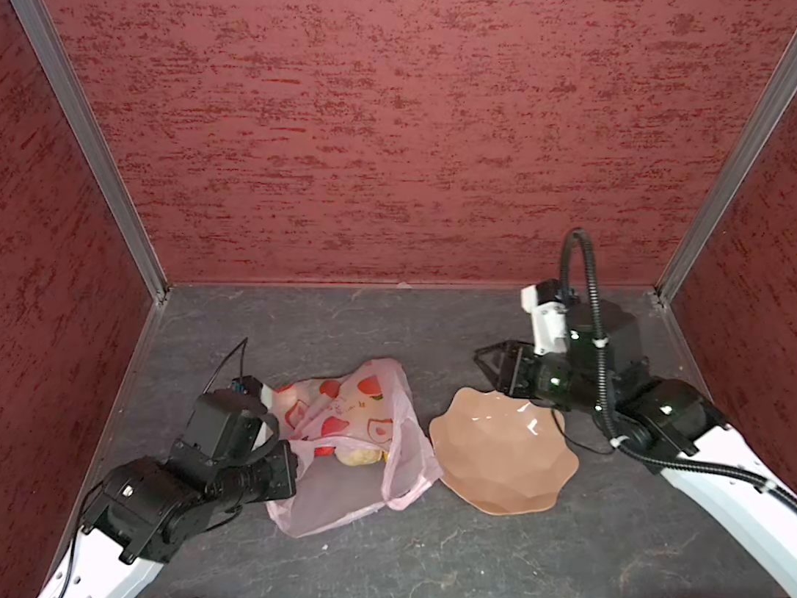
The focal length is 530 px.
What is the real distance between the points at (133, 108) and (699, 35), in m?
0.955
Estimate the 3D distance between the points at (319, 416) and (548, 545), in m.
0.432
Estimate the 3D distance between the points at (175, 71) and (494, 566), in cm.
96.4
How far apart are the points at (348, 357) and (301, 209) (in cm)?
32.2
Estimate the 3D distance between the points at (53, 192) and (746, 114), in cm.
121.5
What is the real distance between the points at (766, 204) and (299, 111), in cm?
85.8
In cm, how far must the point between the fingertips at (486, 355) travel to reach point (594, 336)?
23.0
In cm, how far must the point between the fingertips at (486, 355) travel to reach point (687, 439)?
29.3
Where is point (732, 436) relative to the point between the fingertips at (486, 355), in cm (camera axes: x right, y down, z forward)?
17.8, 6.5, -24.6
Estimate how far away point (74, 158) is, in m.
0.952
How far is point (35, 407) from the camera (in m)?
0.840
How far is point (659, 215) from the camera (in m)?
1.125
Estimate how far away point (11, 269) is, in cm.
78.3
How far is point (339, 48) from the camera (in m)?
0.854
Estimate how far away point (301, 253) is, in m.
1.195
